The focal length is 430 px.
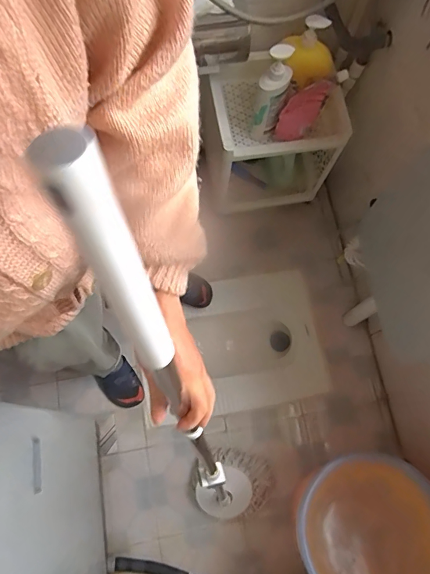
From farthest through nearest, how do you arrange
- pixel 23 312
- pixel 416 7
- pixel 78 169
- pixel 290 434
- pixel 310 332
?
1. pixel 310 332
2. pixel 290 434
3. pixel 416 7
4. pixel 23 312
5. pixel 78 169

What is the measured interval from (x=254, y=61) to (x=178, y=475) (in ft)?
4.05

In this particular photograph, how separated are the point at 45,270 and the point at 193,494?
1095mm

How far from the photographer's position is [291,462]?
1.32 m

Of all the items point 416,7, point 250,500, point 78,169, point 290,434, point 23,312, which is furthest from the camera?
point 290,434

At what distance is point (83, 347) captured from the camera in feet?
2.66

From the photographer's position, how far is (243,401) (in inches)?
56.78

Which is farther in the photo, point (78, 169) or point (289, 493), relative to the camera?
point (289, 493)

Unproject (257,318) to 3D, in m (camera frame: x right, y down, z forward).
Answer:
(0.156, 0.113, 1.557)

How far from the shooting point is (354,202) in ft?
4.72

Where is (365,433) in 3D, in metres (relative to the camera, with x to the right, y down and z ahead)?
(0.478, 0.465, 1.345)

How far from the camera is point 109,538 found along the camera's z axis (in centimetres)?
121.5

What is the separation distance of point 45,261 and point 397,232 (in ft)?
3.94

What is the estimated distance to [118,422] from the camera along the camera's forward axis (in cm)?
133.8

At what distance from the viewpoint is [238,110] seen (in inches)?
49.47

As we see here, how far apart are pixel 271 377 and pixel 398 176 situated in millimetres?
763

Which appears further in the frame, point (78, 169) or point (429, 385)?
point (429, 385)

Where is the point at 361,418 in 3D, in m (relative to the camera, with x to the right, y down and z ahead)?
(0.474, 0.423, 1.371)

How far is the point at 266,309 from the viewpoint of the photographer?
1.56 m

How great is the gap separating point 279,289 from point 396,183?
0.53m

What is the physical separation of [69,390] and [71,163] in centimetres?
131.8

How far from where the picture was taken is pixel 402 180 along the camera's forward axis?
1.24 metres

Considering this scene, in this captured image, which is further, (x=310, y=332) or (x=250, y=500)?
(x=310, y=332)
